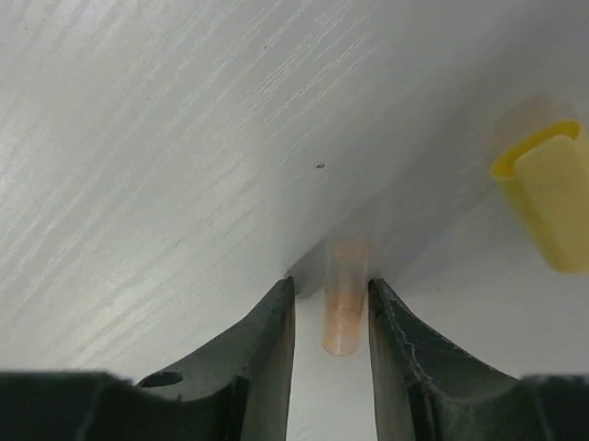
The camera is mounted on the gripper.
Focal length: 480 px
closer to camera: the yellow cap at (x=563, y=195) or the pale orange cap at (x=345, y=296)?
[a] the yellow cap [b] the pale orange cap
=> a
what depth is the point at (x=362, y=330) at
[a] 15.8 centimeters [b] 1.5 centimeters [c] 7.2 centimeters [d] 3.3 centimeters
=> a
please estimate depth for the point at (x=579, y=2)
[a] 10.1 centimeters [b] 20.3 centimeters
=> a
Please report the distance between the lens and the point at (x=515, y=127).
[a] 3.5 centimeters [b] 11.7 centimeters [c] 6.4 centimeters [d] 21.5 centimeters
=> b
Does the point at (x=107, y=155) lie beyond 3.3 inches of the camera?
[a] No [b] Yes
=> b
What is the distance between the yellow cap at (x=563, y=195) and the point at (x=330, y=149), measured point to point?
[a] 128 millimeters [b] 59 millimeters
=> b
